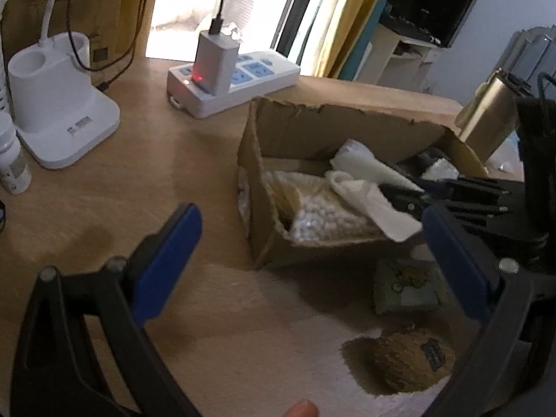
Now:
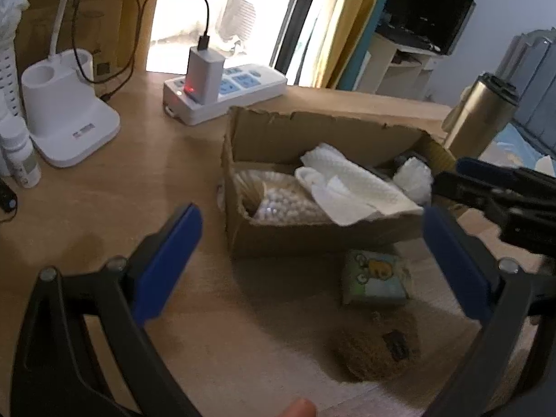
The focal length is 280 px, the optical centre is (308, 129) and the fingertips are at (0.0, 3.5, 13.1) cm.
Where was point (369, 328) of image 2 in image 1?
[405, 338]
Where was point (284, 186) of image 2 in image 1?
[316, 192]
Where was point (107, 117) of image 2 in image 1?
[106, 109]
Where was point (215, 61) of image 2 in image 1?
[230, 47]
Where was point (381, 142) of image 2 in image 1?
[406, 138]
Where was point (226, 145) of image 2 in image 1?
[250, 142]
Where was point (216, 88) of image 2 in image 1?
[229, 77]
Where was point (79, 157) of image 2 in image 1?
[74, 156]
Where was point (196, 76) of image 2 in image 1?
[207, 63]
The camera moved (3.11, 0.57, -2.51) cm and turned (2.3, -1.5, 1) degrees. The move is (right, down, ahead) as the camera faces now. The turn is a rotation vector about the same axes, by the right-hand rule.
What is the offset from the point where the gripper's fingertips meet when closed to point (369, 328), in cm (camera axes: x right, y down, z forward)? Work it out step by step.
Match in image 1: (405, 338)
Lens distortion: too large to triangulate
Estimated depth ≈ 15.5 cm
Right of the camera ≈ 4.2 cm
Down from the camera ≈ 13.9 cm
Offset = (right, down, depth) - fingertips = (4.2, 13.9, 15.5) - (0.0, 3.5, 13.1) = (4.2, 10.4, 2.4) cm
Between the fingers? no
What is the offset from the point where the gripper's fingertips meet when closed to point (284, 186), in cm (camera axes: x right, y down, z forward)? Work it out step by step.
Match in image 1: (316, 192)
Lens distortion: small
Without the rotation = (316, 192) rotated by (-2.3, 1.5, -1) degrees = (325, 204)
Parallax in x = 325 - 284 = 41 px
Pixels from centre = 325 - 308 = 17 px
Depth = (focal length · move right - pixels from centre · move ahead) / parallax = (280 · 3.11 - 17 · (-2.51)) / 41 = (870.8 - (-42.67)) / 41 = 913.47 / 41 = 22.3 cm
Right of the camera = (x - centre x) · depth / focal length = (284 - 308) · 22.3 / 280 = -1.9 cm
Down from the camera = (y - centre y) · depth / focal length = (186 - 129) · 22.3 / 280 = 4.5 cm
Offset = (right, down, depth) - fingertips = (-1.9, 4.5, 22.3) - (0.0, 3.5, 13.1) = (-1.9, 1.0, 9.2) cm
Between the fingers? no
